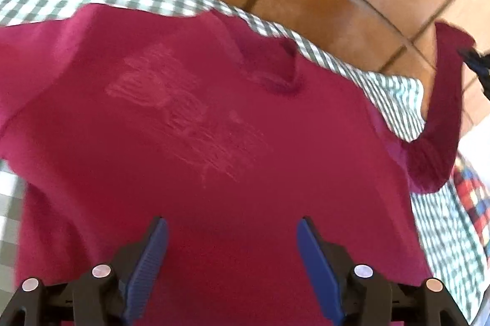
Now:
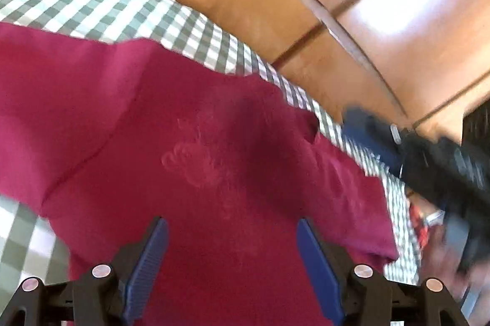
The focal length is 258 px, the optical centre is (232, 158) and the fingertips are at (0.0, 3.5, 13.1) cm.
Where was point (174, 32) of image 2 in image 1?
out of view
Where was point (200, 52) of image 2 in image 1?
[154, 7]
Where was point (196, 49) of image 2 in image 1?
[150, 5]
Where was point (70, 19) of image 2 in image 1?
[28, 14]
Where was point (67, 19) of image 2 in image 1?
[26, 14]
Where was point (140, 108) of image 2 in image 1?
[88, 55]
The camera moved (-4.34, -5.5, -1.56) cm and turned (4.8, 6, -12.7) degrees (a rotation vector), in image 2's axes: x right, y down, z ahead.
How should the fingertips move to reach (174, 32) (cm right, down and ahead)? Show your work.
Match in image 1: out of view, so can't triangulate
Estimated depth ≈ 27.1 cm
Right of the camera ≈ -6.8 cm
Down from the camera ≈ -14.7 cm
Offset = (right, down, depth) − fingertips = (-6.8, -14.7, 27.1) − (0.0, 3.5, 13.1) = (-6.8, -18.2, 14.0) cm
Between the fingers? no
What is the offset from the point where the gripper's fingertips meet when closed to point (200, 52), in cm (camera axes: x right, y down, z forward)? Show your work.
Match in image 1: (154, 7)
Lens distortion: too large to triangulate
Estimated depth ≈ 28.3 cm
Right of the camera ≈ -3.8 cm
Down from the camera ≈ -12.5 cm
Offset = (right, down, depth) − fingertips = (-3.8, -12.5, 28.3) − (0.0, 3.5, 13.1) = (-3.8, -16.0, 15.2) cm
Between the fingers? no
